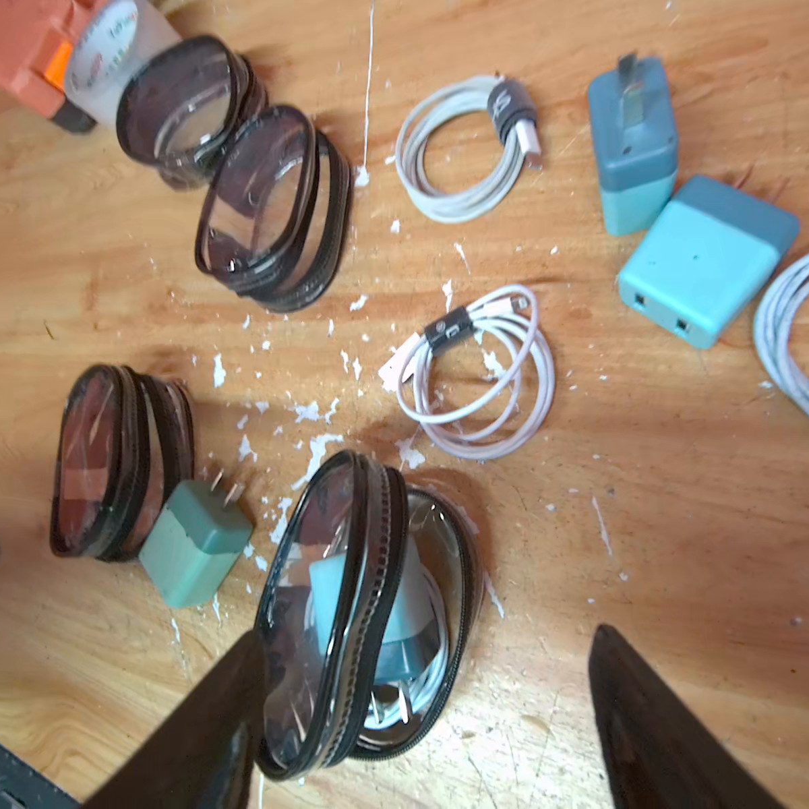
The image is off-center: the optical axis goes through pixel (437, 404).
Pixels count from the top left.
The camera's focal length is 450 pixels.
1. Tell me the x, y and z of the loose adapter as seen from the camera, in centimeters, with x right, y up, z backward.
(-11.4, -7.1, -21.8)
